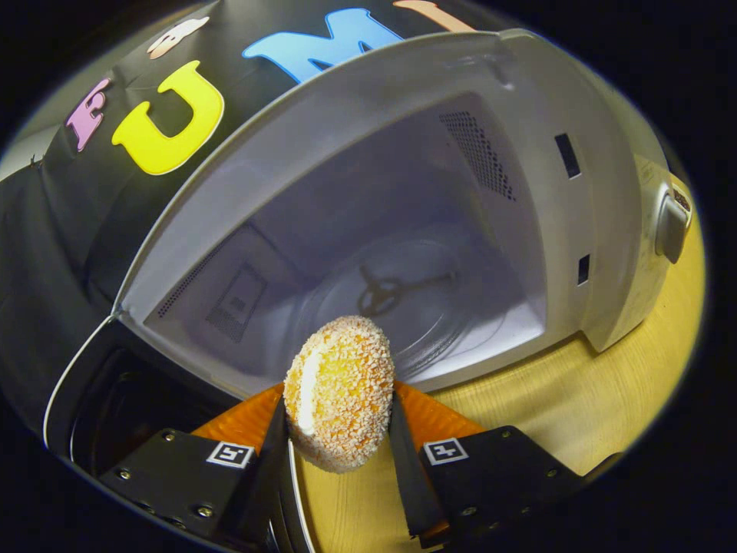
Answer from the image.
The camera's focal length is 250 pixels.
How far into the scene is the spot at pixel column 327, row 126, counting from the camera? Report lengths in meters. ~0.068 meters.
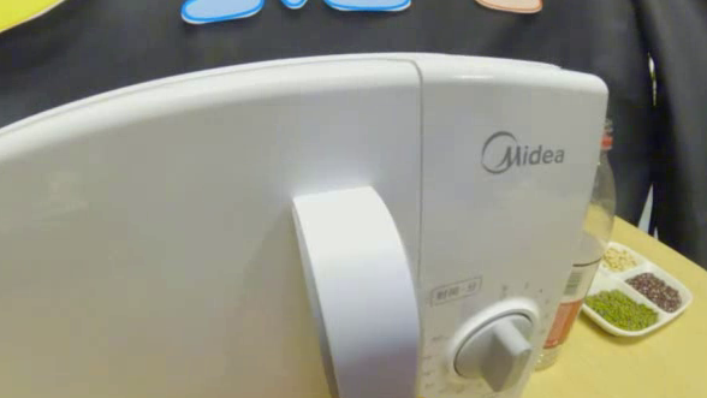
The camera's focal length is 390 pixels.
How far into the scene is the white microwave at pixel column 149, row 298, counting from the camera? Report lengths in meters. ~0.095 meters.
